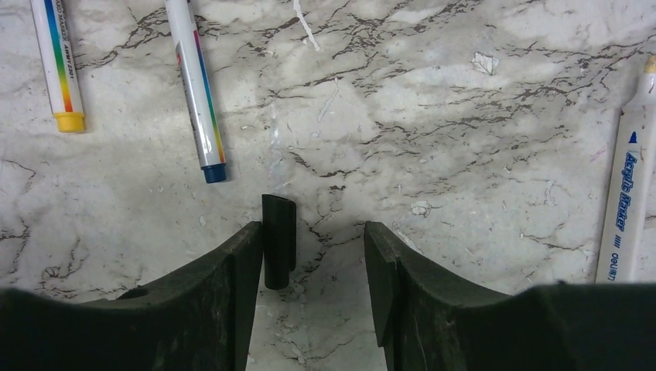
[request] To get the yellow-ended pen at (x=51, y=38) over to the white pen at (x=636, y=131), would it have to go right or left in the image?
[reply] right
[request] To drag the yellow-ended pen at (x=51, y=38) across to the white pen at (x=636, y=131), does it go up or down in the image?
[reply] down
